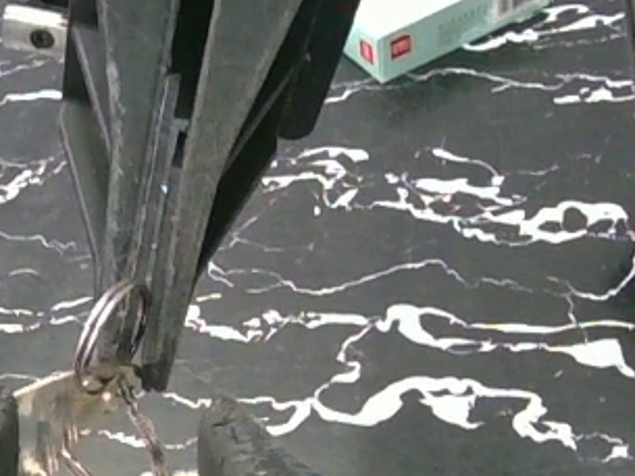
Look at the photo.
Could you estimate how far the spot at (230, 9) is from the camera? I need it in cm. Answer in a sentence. It's about 15.9 centimeters away.
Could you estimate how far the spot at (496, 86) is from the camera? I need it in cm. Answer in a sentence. It's about 52.1 centimeters away.
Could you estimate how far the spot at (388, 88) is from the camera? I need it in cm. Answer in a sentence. It's about 53.2 centimeters away.
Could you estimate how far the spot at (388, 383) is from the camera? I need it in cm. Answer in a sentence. It's about 38.6 centimeters away.
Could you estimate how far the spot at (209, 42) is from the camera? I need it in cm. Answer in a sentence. It's about 16.0 centimeters away.
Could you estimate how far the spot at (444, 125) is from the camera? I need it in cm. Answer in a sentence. It's about 50.3 centimeters away.
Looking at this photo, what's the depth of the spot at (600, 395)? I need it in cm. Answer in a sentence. I'd say 37.2 centimeters.
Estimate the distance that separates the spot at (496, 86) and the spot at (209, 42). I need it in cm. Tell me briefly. Estimated: 38.1 centimeters.
